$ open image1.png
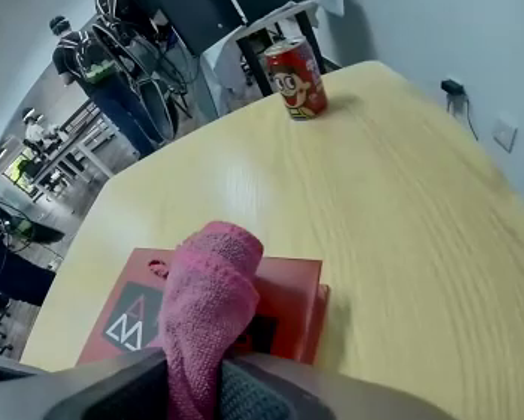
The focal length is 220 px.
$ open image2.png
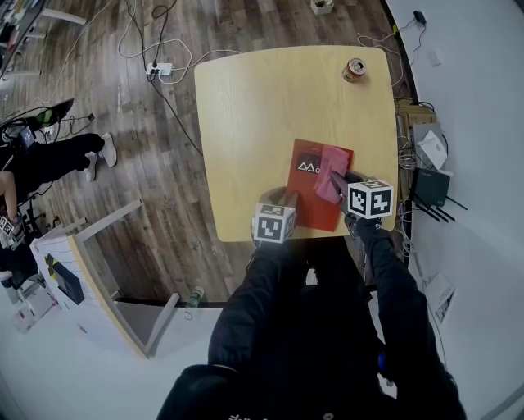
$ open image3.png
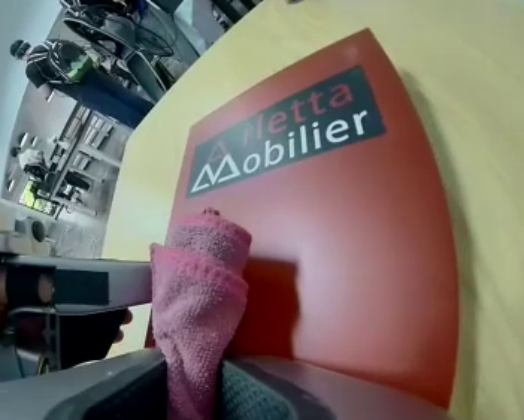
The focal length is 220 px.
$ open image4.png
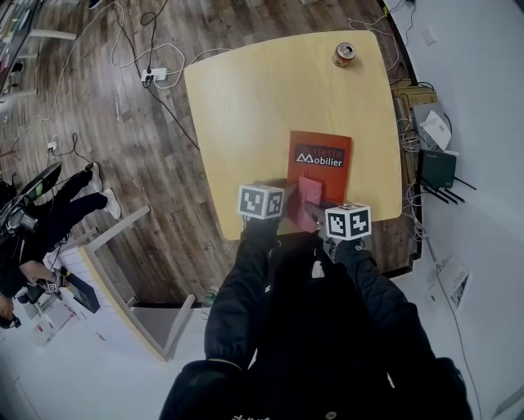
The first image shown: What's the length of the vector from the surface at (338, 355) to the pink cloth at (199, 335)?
~9.4 cm
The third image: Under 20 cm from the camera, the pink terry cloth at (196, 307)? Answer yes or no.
yes
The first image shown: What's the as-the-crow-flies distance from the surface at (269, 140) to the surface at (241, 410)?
~27.5 cm
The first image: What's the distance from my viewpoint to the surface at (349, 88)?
~29.3 cm
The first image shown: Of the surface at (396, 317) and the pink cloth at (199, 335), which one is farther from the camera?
the surface at (396, 317)
